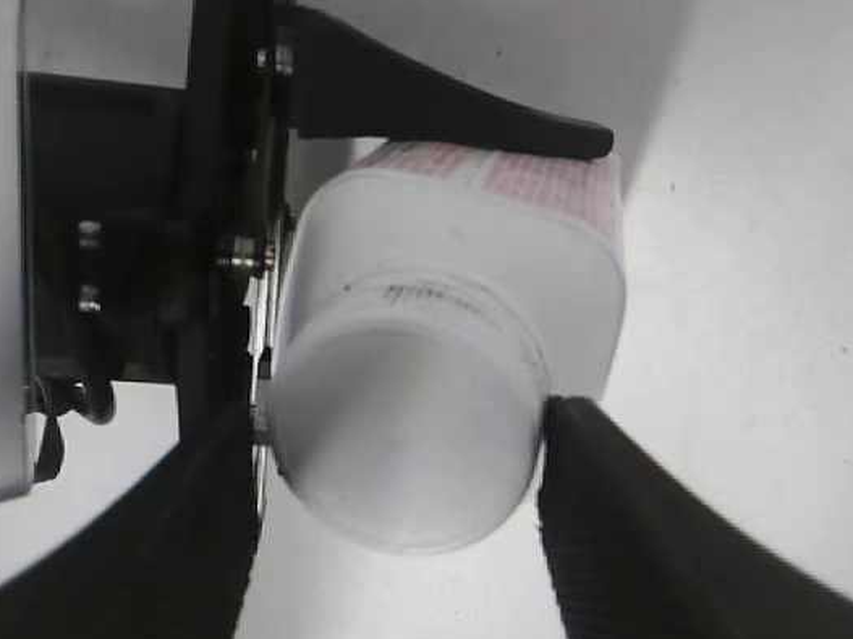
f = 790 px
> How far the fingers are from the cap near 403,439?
About 0.014 m straight-line.
